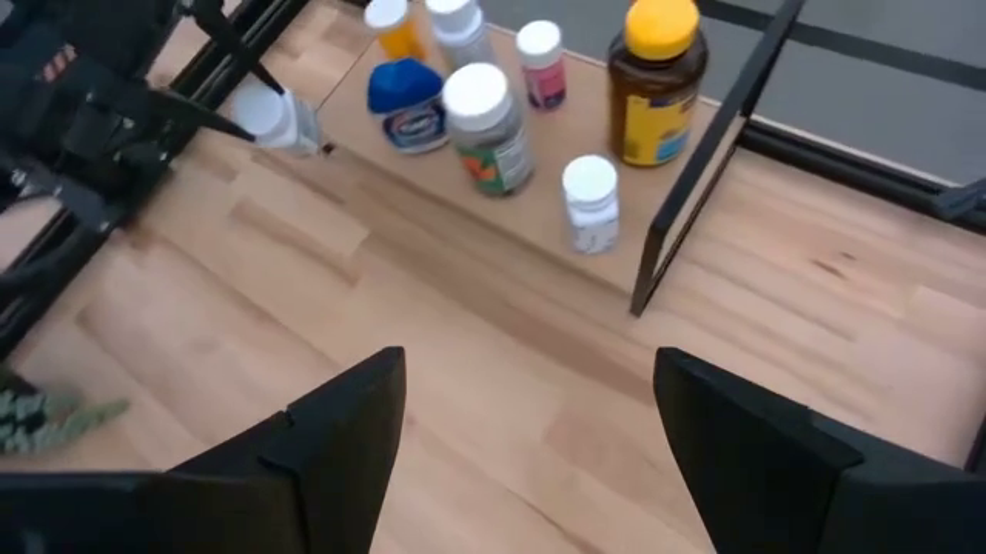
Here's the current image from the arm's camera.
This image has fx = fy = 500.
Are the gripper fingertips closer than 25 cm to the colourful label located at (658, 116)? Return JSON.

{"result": false}

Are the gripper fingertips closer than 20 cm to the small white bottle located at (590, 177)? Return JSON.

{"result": false}

